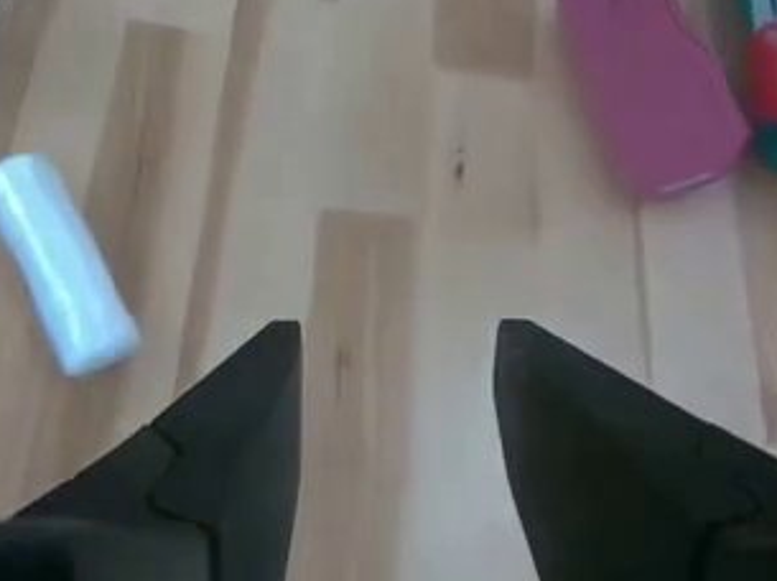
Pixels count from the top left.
how long the white roll near column 90, row 327 in real life
Tell me briefly.
=> That's around 79 millimeters.
Let's figure out how wide the white roll near column 90, row 327 is. Tell me briefly.
=> I'd say 25 millimeters.
How far is the white roll near column 90, row 327 from me, looking through this camera? Tell me briefly.
=> 270 millimeters or so.
